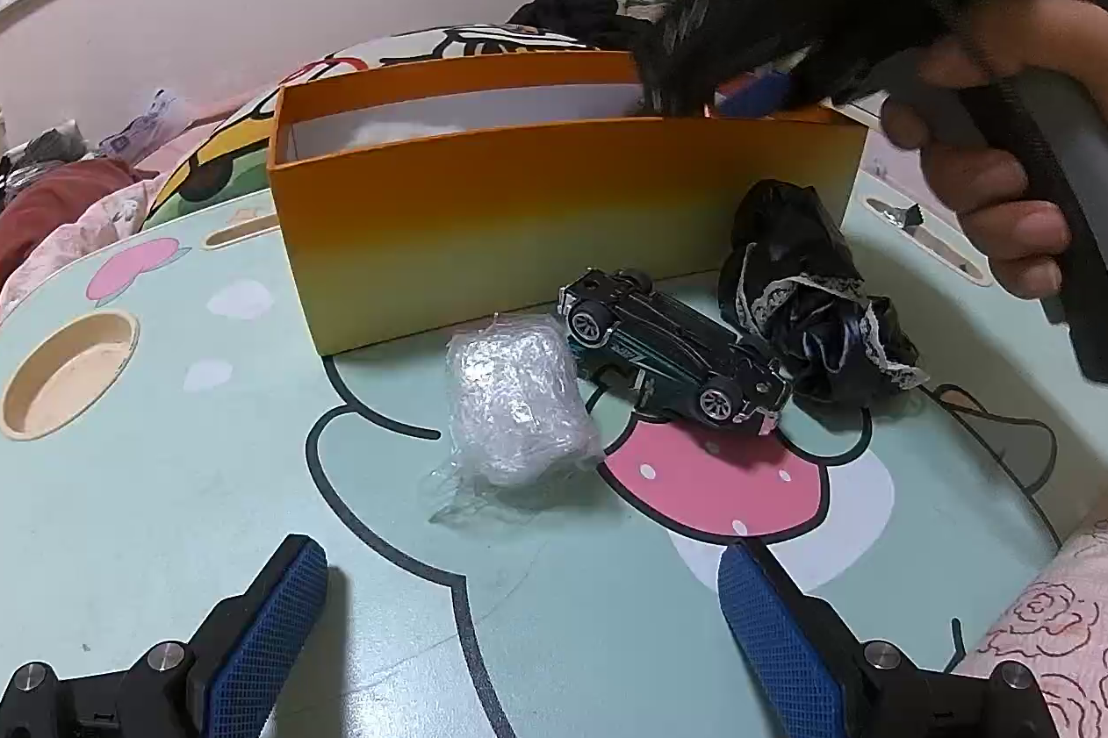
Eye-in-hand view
Would a 6.8 cm slot accommodate the black toy car widthwise?
yep
How far would I have to move to get from the orange-to-yellow cardboard box at (529, 182) to the black toy car at (686, 365) in a straight line? Round it. Reply in plain English.
roughly 7 cm
How far is the orange-to-yellow cardboard box from me, looking through this camera? Round it. Reply in plain English.
Approximately 15 cm.
